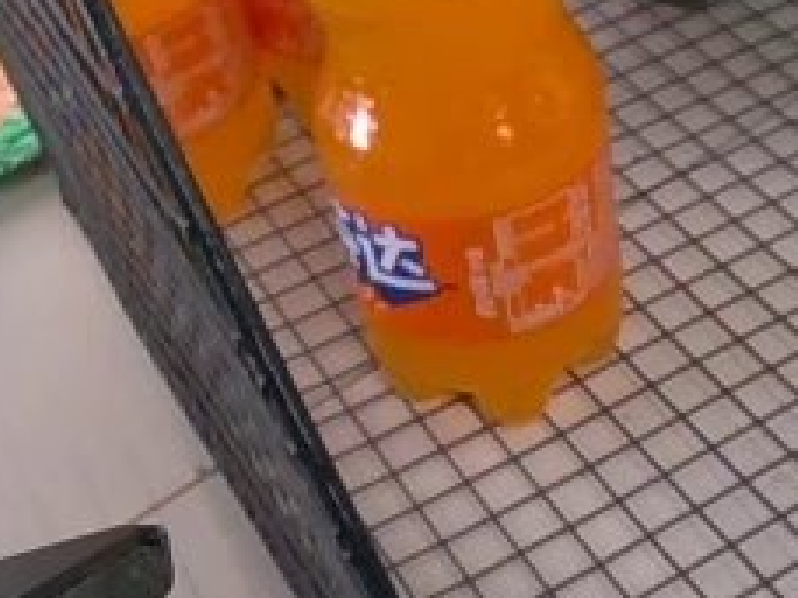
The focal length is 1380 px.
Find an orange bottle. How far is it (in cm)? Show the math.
Position in the image: (449, 61)
Endpoints: (321, 49), (567, 16)
Size in pixels = sqrt((567 - 321)**2 + (49 - 16)**2) = 248 px
Real size ~ 4.7 cm
Depth = focal length * real size / size in pixels = 1380 * 4.7 / 248 = 26.2 cm
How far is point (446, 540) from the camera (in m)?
0.302
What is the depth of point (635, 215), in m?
0.370
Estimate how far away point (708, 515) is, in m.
0.296
